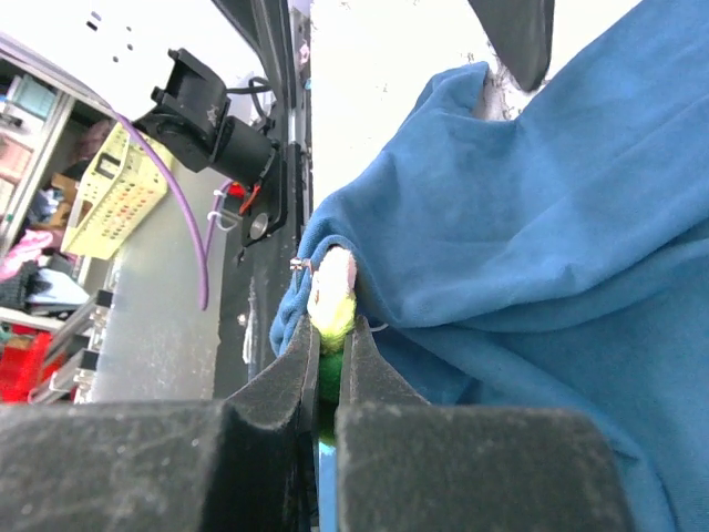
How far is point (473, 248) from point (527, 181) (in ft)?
0.20

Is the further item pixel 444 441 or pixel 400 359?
pixel 400 359

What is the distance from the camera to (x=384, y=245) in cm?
19.3

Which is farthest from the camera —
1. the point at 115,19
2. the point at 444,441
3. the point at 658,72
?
the point at 115,19

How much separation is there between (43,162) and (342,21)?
217.4 centimetres

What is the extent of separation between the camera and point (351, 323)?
125 mm

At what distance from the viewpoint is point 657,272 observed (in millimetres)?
182

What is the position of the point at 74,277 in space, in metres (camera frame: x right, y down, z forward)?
(-1.267, 0.037, 1.922)

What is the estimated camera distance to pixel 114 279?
81.5cm

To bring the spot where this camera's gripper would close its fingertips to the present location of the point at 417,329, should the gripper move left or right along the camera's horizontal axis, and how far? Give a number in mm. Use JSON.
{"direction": "right", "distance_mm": 31}

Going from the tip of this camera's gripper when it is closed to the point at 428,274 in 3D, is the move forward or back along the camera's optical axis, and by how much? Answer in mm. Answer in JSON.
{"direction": "forward", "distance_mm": 50}

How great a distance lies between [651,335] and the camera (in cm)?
18.4

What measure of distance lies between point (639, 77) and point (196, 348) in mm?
461

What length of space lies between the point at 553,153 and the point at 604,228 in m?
0.07

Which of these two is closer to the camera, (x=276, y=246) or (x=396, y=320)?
(x=396, y=320)

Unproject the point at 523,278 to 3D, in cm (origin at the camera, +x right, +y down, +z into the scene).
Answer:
(7.2, 0.4, 18.8)

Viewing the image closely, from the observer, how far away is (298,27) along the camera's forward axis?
0.60m

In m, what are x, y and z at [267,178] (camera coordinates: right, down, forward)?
(-0.101, -0.101, 0.484)

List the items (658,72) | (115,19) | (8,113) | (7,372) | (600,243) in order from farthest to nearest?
1. (8,113)
2. (7,372)
3. (115,19)
4. (658,72)
5. (600,243)

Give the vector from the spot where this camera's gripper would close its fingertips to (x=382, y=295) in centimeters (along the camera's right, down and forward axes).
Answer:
(1.5, -1.0, 1.7)

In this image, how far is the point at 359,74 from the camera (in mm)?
441

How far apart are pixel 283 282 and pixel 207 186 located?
11.77 inches

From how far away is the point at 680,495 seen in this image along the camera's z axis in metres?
0.16

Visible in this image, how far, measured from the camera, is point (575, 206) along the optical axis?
0.20 metres

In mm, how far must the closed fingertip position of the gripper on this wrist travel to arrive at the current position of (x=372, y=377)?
59

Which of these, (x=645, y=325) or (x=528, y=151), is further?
(x=528, y=151)

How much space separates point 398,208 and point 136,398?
0.50 metres
